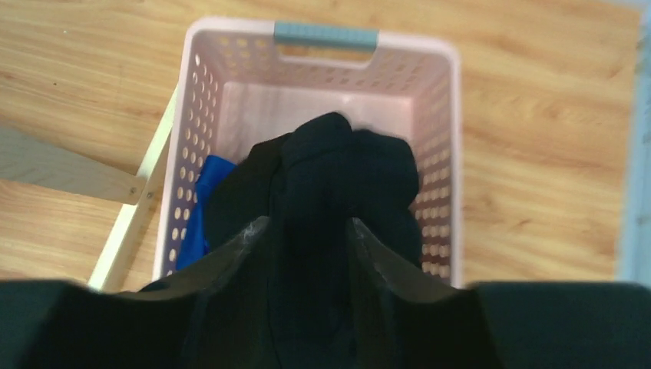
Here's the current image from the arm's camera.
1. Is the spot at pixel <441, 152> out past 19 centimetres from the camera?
Yes.
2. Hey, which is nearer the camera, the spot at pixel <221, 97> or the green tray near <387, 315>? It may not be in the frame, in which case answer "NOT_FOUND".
NOT_FOUND
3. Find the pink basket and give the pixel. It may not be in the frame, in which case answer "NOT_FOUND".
<452, 154>
